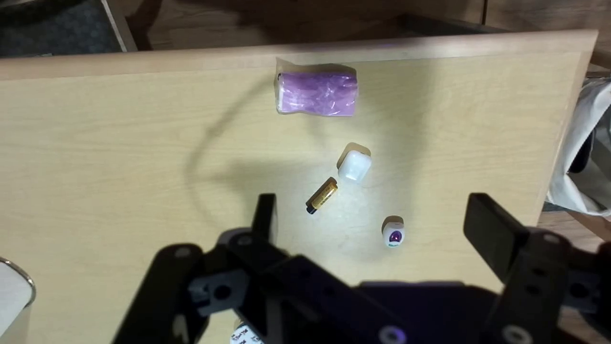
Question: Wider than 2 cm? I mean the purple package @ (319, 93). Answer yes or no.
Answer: yes

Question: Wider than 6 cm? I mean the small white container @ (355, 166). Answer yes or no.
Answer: no

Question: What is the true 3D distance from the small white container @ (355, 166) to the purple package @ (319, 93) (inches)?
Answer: about 5.4 in

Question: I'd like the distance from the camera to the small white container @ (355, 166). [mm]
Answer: about 562 mm

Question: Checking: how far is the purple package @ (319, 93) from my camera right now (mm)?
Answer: about 494 mm

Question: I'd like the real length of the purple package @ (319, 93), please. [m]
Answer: about 0.115 m

